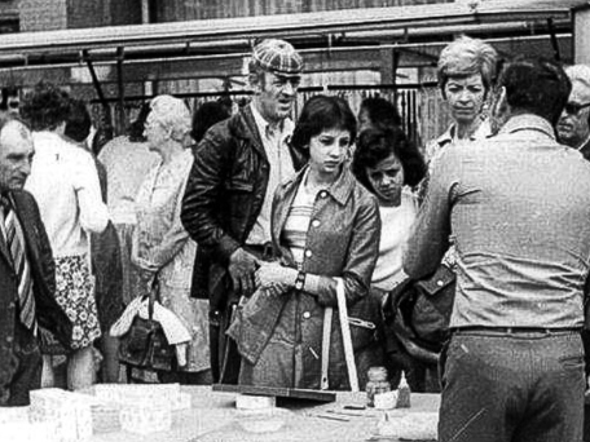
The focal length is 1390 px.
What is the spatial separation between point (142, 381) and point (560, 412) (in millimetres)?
3837

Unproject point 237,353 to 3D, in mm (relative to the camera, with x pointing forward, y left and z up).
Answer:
(6198, 252, -588)

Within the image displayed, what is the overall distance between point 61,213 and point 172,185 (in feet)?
2.92

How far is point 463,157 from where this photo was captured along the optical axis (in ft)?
12.1

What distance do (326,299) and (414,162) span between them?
146 centimetres

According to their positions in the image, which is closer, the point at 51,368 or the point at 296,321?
the point at 296,321

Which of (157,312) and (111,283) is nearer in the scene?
(157,312)

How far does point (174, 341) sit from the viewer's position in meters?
6.20

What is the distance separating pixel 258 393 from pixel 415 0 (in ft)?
30.8

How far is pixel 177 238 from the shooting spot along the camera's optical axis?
7.19 m

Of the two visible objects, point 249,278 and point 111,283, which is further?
point 111,283

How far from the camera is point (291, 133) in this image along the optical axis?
5901 mm

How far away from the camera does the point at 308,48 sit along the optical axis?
9.49 meters

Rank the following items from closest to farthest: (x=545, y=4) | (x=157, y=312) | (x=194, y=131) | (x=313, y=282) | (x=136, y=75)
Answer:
(x=313, y=282)
(x=157, y=312)
(x=545, y=4)
(x=194, y=131)
(x=136, y=75)

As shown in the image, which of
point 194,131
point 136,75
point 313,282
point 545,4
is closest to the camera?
point 313,282

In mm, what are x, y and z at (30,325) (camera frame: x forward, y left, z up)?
(5707, 1058, -420)

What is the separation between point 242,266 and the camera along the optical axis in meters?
5.59

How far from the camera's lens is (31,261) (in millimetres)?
5615

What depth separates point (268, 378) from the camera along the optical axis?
539 cm

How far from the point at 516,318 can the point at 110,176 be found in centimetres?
579

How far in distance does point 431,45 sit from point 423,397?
5096 mm

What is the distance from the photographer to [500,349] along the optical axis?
11.9ft

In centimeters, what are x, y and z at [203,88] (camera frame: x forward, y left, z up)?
(1263, 81, 119)
